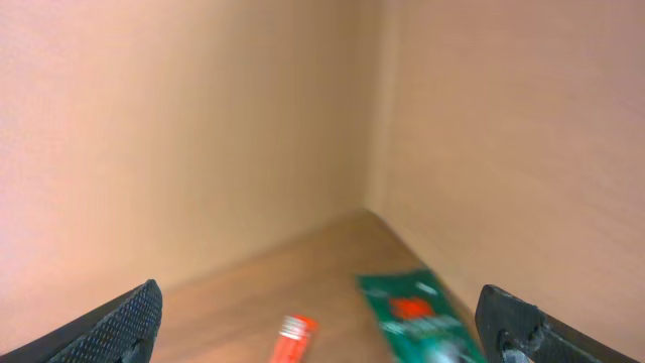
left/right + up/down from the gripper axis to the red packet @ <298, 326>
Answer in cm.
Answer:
Left 3 cm, down 34 cm.
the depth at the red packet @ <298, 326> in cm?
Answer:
50 cm.
